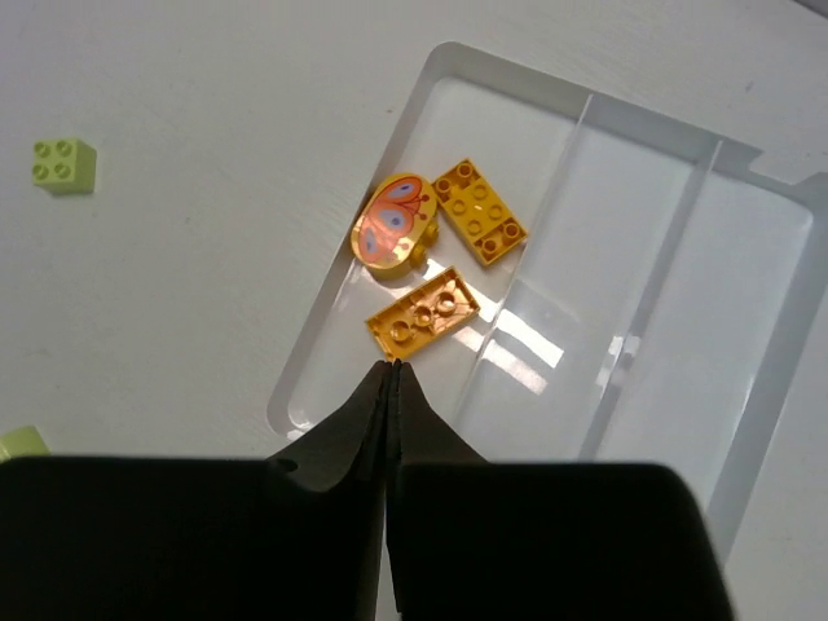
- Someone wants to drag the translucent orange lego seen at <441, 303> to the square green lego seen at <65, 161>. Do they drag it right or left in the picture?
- Left
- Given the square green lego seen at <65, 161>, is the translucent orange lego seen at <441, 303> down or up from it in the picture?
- Down
